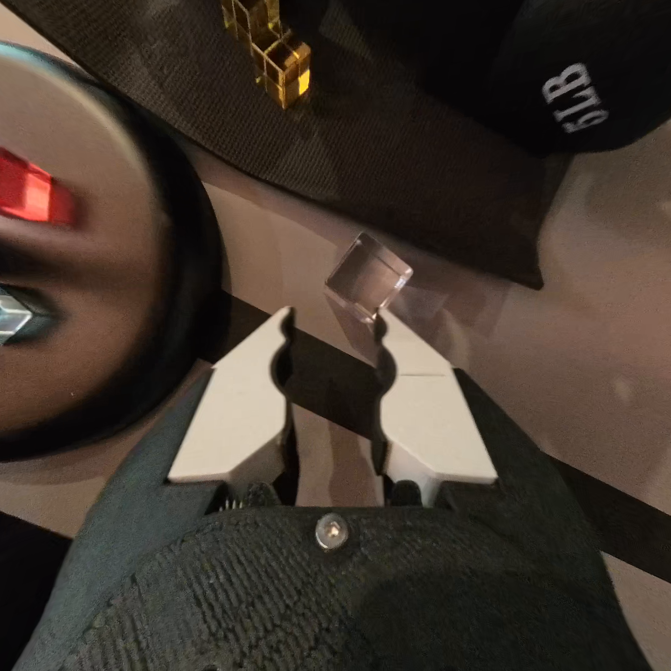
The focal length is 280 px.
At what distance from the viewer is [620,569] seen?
21.9 cm

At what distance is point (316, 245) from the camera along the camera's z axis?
197 mm

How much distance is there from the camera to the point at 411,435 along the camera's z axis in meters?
0.07

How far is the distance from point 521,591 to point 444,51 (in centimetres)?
24.7

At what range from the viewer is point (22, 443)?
160 millimetres

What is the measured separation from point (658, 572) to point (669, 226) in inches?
10.65

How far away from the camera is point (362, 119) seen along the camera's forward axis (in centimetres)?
18.9

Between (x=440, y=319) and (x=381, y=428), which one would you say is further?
(x=440, y=319)

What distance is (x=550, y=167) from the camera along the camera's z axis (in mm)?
203

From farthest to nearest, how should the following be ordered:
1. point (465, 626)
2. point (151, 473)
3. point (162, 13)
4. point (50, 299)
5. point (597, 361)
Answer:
1. point (597, 361)
2. point (162, 13)
3. point (50, 299)
4. point (151, 473)
5. point (465, 626)

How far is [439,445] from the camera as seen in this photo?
0.227ft

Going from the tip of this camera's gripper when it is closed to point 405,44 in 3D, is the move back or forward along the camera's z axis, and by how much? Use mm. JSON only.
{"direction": "forward", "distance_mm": 24}

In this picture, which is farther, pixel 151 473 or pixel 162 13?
pixel 162 13

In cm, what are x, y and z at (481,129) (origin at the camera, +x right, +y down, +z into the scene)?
(10.3, -14.6, 19.9)

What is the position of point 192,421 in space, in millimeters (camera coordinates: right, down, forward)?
(-38, 23, 76)

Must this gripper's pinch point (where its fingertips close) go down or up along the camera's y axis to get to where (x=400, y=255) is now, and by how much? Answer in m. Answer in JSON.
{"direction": "up", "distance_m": 0.044}

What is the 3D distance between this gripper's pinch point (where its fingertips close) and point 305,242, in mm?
70

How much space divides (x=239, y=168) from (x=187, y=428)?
0.545 feet

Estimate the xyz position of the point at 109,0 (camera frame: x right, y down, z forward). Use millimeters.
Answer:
(-132, -196, 165)

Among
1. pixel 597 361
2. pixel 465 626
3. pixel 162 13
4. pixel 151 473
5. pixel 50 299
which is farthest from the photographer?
pixel 597 361

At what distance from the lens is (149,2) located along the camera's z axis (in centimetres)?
17.3

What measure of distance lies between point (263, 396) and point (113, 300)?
13.2 centimetres

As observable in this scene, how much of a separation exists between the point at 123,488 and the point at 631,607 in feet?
1.20

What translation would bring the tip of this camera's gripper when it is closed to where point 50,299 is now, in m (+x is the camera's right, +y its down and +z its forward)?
(-0.156, -0.006, 0.001)

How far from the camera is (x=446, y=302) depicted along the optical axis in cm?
20.5

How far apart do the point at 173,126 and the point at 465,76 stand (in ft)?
0.59
